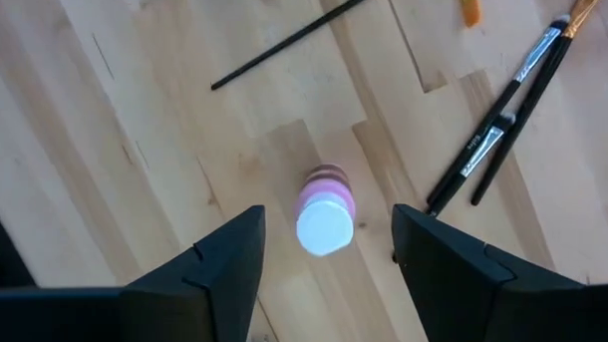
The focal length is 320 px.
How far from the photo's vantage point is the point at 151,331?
0.04 meters

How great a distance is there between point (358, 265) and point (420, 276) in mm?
172

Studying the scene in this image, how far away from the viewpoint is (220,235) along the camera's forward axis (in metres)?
0.08

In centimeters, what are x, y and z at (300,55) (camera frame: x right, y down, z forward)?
(-0.2, -8.4, 23.3)

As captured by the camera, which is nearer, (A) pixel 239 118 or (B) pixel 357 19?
(B) pixel 357 19

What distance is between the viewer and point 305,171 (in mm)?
247

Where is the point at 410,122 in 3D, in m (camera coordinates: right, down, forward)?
(0.077, -0.036, 0.234)

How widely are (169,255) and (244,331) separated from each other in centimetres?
21.2

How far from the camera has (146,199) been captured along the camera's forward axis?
0.26 m

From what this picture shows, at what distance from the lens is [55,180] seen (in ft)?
0.88

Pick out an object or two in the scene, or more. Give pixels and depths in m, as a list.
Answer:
- pink bottle (325, 213): 0.150 m

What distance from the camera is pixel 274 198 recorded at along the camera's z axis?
253 millimetres

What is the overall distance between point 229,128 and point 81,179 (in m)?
0.13

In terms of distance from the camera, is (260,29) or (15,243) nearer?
(260,29)

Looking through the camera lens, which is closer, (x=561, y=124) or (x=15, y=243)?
(x=561, y=124)

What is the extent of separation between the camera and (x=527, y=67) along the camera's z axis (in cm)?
21.7

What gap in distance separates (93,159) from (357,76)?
0.718 feet

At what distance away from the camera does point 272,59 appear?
235 millimetres
